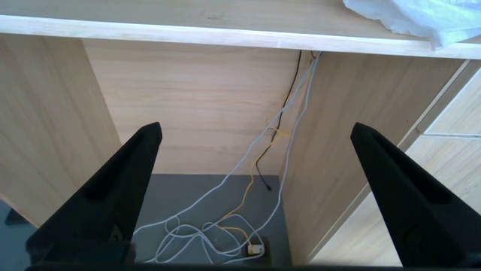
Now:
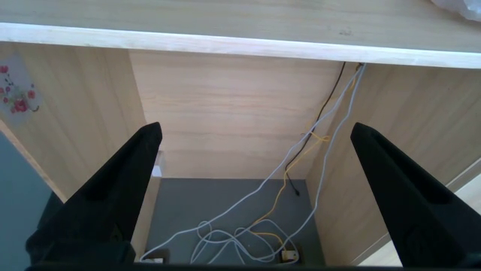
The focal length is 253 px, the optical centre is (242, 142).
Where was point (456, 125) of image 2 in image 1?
[381, 114]
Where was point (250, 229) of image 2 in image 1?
[218, 224]
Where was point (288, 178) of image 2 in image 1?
[258, 173]
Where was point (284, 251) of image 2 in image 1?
[250, 245]
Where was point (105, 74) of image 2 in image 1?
[49, 66]
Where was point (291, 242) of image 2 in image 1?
[258, 236]
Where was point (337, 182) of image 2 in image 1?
[299, 176]
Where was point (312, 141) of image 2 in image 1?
[276, 136]
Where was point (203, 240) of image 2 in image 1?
[170, 234]
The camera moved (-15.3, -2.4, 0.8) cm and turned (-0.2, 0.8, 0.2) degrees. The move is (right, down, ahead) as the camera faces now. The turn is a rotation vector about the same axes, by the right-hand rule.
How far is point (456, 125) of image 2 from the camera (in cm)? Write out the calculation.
Same point in image 1: (381, 114)
Lens distortion: small
Without the rotation = (381, 114) rotated by (0.2, -0.8, -0.2) degrees = (376, 113)
Disparity in x = 376 − 456 = -80 px
Pixels from centre = 376 − 242 = 134 px
Depth = (focal length × move right − pixels from centre × move ahead) ÷ disparity = (253 × (-15.3) − 134 × 0.8) ÷ (-80) = (-3870.9 − 107.2) ÷ (-80) = -3978.1 ÷ (-80) = 49.7 cm
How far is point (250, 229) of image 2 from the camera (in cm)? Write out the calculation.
Same point in image 1: (218, 224)
Lens distortion: small
Without the rotation = (218, 224) rotated by (0.2, -0.8, -0.2) degrees = (215, 223)
Disparity in x = 215 − 250 = -35 px
Pixels from centre = 215 − 242 = -27 px
Depth = (focal length × move right − pixels from centre × move ahead) ÷ disparity = (253 × (-15.3) − (-27) × 0.8) ÷ (-35) = (-3870.9 − (-21.6)) ÷ (-35) = -3849.3 ÷ (-35) = 110.0 cm
